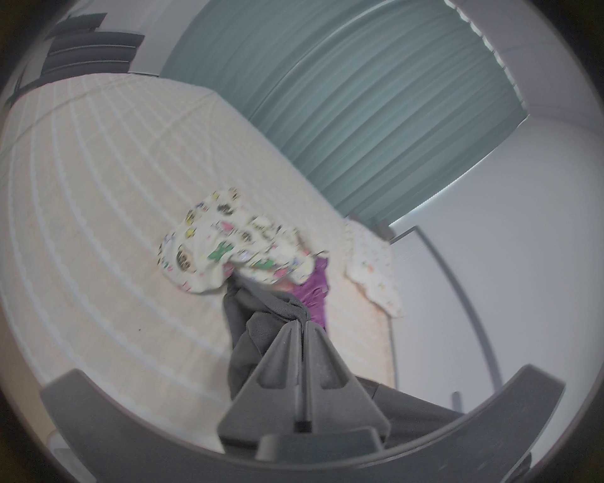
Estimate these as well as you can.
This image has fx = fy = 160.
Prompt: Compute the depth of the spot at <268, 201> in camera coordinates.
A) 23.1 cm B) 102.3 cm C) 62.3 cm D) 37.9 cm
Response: C)

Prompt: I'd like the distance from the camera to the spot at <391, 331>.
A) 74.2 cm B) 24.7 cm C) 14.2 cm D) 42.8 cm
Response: A)

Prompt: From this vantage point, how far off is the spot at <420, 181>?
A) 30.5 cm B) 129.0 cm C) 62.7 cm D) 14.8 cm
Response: B)

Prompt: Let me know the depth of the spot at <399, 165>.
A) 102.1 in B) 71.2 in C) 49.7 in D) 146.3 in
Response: C)

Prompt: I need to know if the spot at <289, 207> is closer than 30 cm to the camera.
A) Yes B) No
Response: B)

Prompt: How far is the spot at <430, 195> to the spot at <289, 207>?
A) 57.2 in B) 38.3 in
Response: A)

